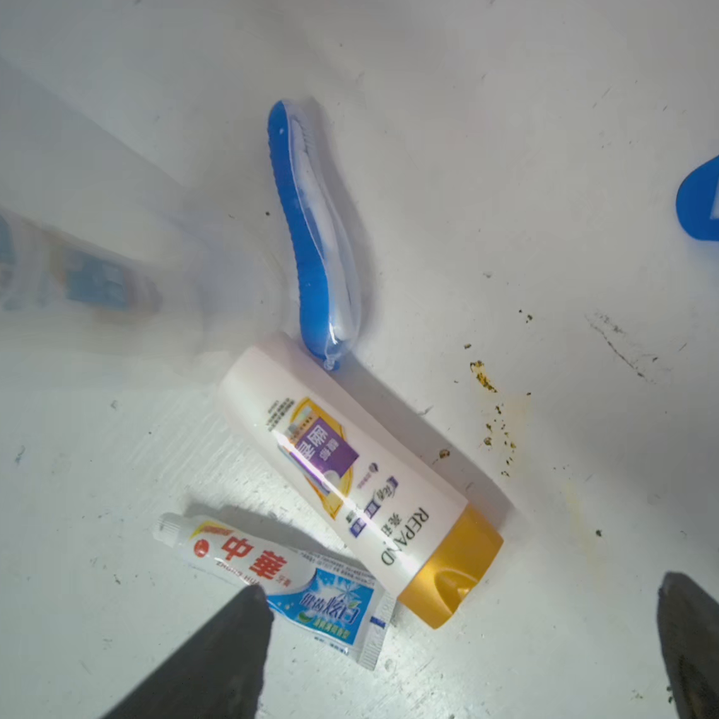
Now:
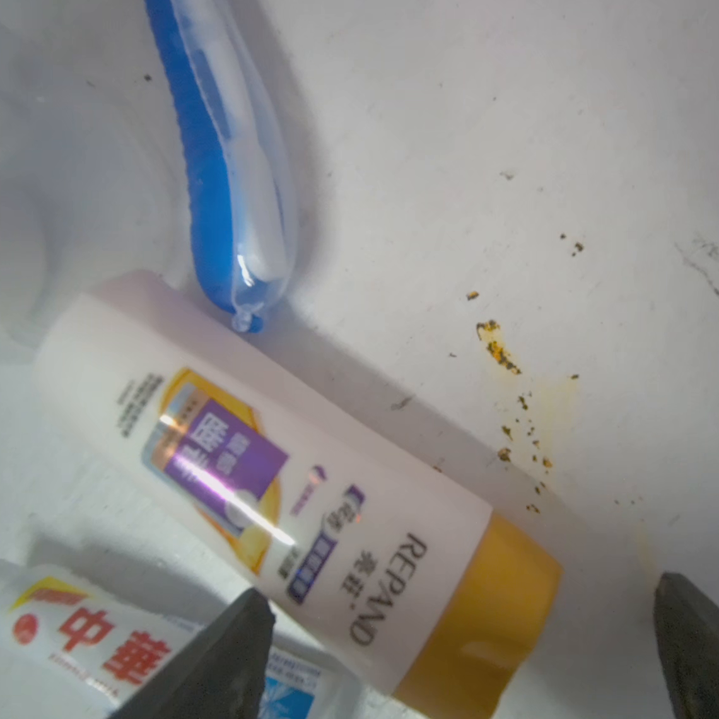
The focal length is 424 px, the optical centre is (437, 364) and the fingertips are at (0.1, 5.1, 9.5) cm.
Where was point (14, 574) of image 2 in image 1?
[184, 520]
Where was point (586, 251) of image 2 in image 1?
[534, 320]
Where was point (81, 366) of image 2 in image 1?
[249, 390]
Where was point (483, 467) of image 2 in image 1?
[475, 449]
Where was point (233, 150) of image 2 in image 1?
[328, 267]
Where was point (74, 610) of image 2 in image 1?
[228, 537]
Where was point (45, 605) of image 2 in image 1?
[211, 535]
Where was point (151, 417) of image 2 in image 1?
[285, 423]
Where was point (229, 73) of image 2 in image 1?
[325, 221]
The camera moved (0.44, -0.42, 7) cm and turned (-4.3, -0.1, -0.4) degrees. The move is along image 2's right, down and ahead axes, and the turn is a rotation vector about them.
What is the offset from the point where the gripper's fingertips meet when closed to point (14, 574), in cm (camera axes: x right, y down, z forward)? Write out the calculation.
Same point in image 1: (184, 520)
Lens distortion: small
Corrected for the turn = (184, 520) rotated by (4.3, 0.1, 0.4) degrees = (190, 483)
Shift in x = 190 - 14 = 176 px
Pixels from centre = 190 - 437 = -247 px
Depth = (focal length * move right - pixels from centre * move ahead) / shift = (424 * 0.44 - (-247) * 7) / 176 = (186.56 - (-1729)) / 176 = 1915.56 / 176 = 10.9 cm
Right of the camera: about -11.0 cm
Down from the camera: about 5.0 cm
Offset = (right, down, depth) - fingertips = (-11.0, 5.0, 10.9) - (0.1, 5.1, 9.5) = (-11.1, -0.1, 1.4) cm
Would closing now pinch that exact spot? no
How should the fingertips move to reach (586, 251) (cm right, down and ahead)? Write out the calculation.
Same point in image 1: (534, 320)
Lens distortion: small
Corrected for the turn = (534, 320) rotated by (4.3, 0.1, 0.4) degrees = (536, 288)
Shift in x = 536 - 586 = -50 px
Pixels from centre = 536 - 437 = 99 px
Depth = (focal length * move right - pixels from centre * move ahead) / shift = (424 * 0.44 - 99 * 7) / (-50) = (186.56 - 693) / (-50) = -506.44 / (-50) = 10.1 cm
Right of the camera: about 3.5 cm
Down from the camera: about -2.5 cm
Offset = (right, down, depth) - fingertips = (3.5, -2.5, 10.1) - (0.1, 5.1, 9.5) = (3.4, -7.6, 0.6) cm
Would closing now pinch that exact spot? no
